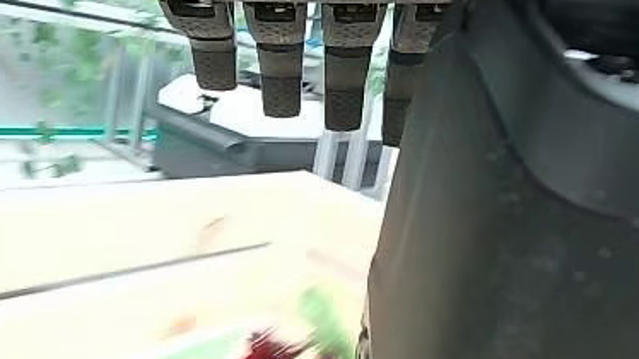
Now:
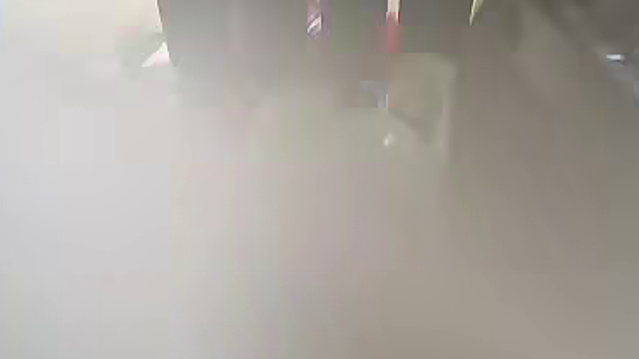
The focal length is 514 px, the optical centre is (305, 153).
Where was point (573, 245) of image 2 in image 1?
out of view
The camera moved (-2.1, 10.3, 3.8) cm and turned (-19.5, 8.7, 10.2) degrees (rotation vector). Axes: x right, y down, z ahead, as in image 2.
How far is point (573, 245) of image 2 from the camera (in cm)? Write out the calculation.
Same point in image 1: out of view, so can't triangulate
Depth by eye ≈ 9.4 cm
